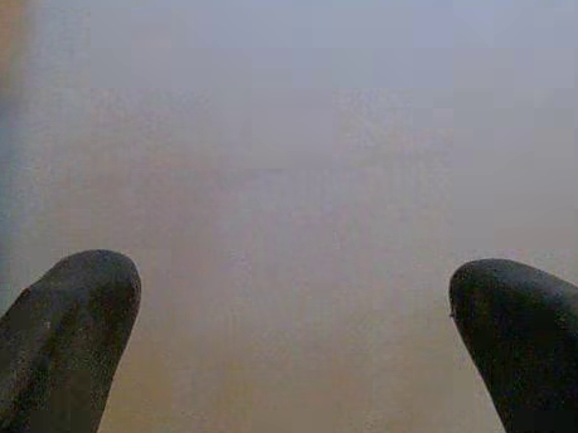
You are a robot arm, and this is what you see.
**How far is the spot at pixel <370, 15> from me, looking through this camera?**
About 40 cm

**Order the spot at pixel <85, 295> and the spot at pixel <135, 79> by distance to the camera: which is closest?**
The spot at pixel <85, 295>

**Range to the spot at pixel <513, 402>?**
About 9 cm

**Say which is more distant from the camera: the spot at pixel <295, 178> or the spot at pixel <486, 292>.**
The spot at pixel <295, 178>

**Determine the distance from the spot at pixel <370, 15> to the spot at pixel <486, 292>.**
About 35 cm

